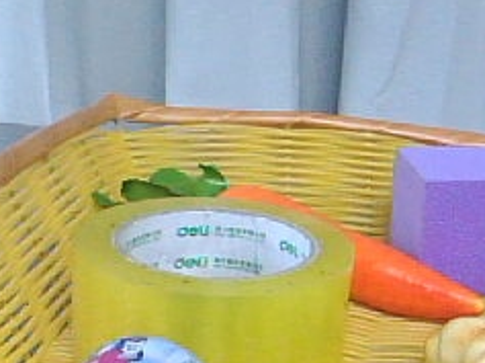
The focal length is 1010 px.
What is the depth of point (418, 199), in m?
0.48
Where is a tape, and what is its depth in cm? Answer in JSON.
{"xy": [244, 281], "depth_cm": 36.5}
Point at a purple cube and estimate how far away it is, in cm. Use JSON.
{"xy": [467, 204], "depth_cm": 47.2}
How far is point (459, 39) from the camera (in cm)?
70.7
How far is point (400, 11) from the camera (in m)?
0.70
